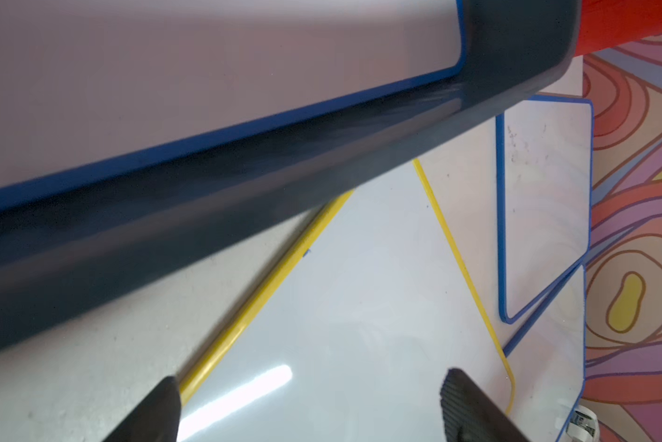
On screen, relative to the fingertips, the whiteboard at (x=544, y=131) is higher.
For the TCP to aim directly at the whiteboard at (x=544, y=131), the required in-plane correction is 0.27 m right and 0.01 m up.
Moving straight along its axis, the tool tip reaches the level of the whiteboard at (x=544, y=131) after 0.29 m.
